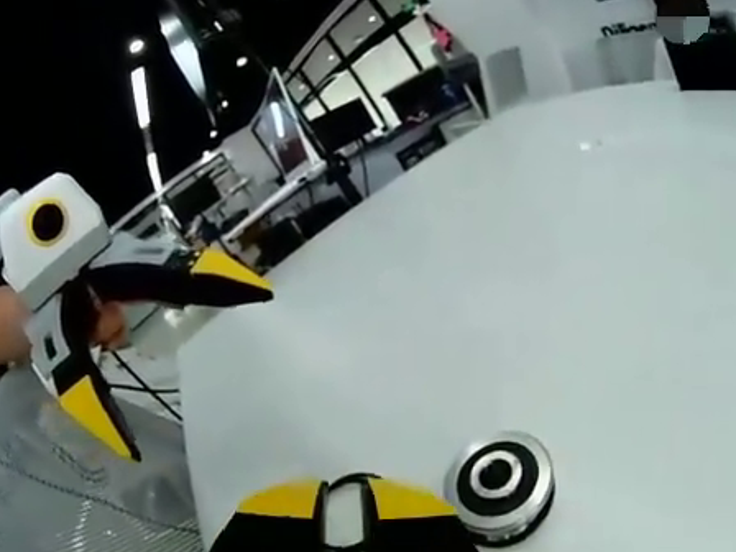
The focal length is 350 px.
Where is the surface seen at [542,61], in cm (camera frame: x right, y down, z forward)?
(118.3, -145.6, 179.3)

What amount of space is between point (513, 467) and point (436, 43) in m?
2.64

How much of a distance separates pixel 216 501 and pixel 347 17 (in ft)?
13.89

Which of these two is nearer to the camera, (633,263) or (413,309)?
(633,263)

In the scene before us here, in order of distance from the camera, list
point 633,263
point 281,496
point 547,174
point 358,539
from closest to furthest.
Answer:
point 281,496 < point 358,539 < point 633,263 < point 547,174

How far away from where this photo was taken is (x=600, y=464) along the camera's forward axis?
0.10 meters

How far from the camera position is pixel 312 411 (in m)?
0.23

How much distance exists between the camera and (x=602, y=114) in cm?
50.6

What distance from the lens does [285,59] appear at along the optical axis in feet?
12.19

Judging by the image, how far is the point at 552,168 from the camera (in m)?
0.39

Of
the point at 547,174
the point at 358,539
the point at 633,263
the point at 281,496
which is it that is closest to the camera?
the point at 281,496

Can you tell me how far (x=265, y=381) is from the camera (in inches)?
11.58

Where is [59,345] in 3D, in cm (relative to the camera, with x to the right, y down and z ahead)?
(-15.8, 3.2, 12.5)

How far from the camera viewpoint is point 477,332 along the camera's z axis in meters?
0.21

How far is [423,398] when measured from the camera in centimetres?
18.8

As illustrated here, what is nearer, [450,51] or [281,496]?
[281,496]

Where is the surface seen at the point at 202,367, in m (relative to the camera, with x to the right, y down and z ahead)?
(-0.217, 0.118, 0.411)

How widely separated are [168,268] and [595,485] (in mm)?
234

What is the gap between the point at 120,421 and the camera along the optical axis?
0.369 ft

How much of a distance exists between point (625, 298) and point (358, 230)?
0.45 meters

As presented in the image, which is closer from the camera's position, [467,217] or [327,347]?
[327,347]

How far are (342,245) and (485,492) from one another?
0.47 meters

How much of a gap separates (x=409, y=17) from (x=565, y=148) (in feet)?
10.75
